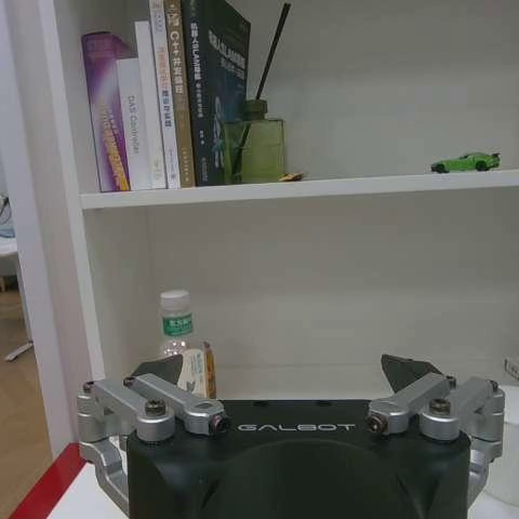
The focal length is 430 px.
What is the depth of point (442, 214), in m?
0.735
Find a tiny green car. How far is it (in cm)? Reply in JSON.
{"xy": [477, 161], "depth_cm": 53.4}
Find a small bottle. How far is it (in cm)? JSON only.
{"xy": [176, 316], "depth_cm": 57.9}
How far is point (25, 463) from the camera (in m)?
1.775
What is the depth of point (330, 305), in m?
0.782
